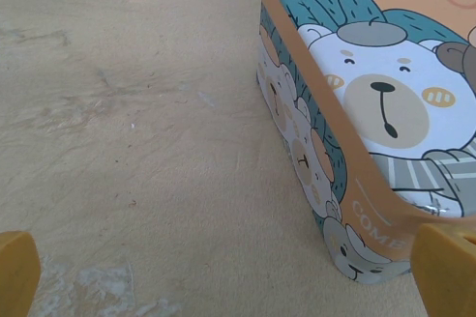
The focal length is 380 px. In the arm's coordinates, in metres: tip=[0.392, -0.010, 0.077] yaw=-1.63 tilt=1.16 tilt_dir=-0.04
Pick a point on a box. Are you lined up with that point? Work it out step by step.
Box: at (394, 62)
Going straight down, the gripper lands at: (231, 311)
Error right in the picture ~ 0.054 m
Error up in the picture ~ 0.056 m
Picture right, in the arm's axes = (cos(yaw), sin(yaw)) = (cos(-1.63), sin(-1.63)) = (-0.059, -0.998)
Picture up, in the arm's axes = (-sin(yaw), cos(yaw)) = (0.998, -0.059)
Move = error right * picture right + error up * picture up = 0.054 * (-0.059, -0.998) + 0.056 * (0.998, -0.059) = (0.053, -0.057) m
Goal = tip + move = (0.392, -0.010) + (0.053, -0.057) = (0.445, -0.067) m
Length of the move = sqrt(0.053**2 + (-0.057)**2) = 0.078 m
Lined up (within 0.02 m)? 0.078 >= 0.02, so no
